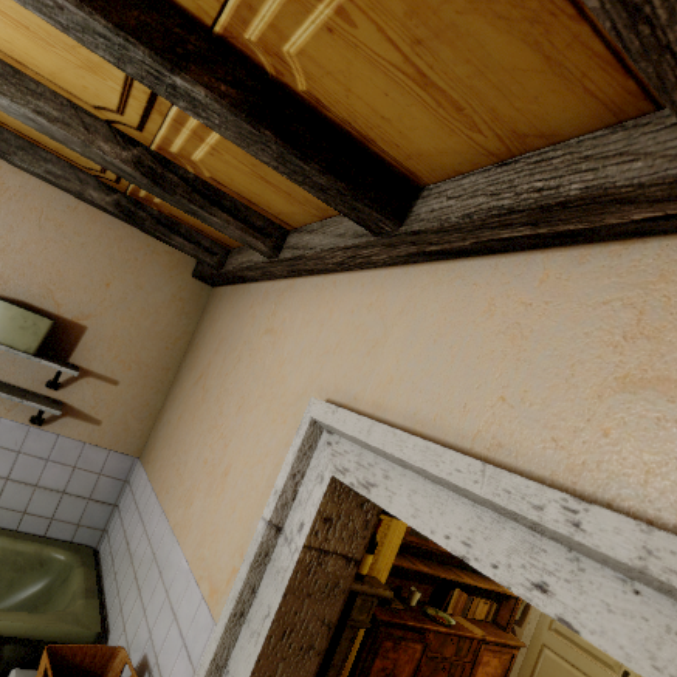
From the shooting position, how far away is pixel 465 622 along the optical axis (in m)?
4.52

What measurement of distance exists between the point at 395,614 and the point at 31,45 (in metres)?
4.22

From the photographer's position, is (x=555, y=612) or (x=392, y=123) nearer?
(x=555, y=612)

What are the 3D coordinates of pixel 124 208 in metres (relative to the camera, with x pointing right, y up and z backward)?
(-1.11, 0.67, -2.58)

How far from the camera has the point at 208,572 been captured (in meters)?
1.82

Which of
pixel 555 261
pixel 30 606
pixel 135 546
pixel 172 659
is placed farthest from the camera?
pixel 30 606

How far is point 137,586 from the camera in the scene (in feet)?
7.86

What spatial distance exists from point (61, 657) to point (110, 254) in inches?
93.1

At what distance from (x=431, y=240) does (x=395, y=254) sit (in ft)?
0.69

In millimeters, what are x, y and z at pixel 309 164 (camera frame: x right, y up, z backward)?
(-74, 410, -1222)

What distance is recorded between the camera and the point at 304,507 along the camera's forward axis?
1.47m

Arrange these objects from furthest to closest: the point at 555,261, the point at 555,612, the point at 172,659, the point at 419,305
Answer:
the point at 172,659 > the point at 419,305 > the point at 555,261 > the point at 555,612

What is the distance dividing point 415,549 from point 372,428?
380cm

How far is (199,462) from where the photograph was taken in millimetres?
2383

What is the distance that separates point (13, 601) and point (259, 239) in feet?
9.20

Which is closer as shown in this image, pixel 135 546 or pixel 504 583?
pixel 504 583

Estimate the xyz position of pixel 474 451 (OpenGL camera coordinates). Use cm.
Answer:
(29, -24, -105)

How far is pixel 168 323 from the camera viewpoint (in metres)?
3.46

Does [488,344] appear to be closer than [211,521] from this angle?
Yes

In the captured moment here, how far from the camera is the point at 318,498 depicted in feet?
4.70

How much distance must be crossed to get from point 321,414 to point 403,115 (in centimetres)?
84

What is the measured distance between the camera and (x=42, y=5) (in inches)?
39.6

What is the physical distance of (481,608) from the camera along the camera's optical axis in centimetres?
478
